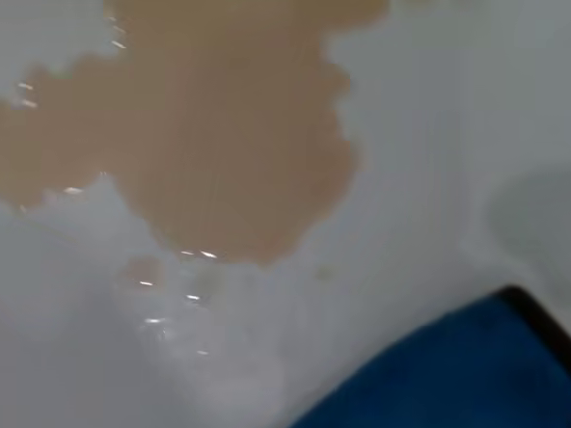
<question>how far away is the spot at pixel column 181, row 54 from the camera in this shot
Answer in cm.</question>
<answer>About 24.7 centimetres</answer>
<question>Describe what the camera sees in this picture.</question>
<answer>A brown liquid is spilled across a pale, shiny surface, with a few small drops and bright glints near its edges. A blue object with a dark edge pokes in at the lower right. The picture is somewhat blurry and dim.</answer>
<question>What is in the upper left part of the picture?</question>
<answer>A brown liquid spill</answer>
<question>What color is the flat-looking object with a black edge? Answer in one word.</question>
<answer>Blue</answer>
